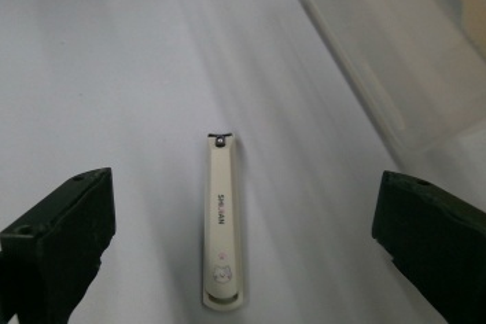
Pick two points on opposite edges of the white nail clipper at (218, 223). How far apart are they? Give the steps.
Physical size ≈ 1.4 cm
Edges: (205, 223), (239, 223)
Apparent size = 239 - 205 = 34 px
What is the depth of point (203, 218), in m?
0.130
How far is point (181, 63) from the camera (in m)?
0.156
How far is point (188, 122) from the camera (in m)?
0.145
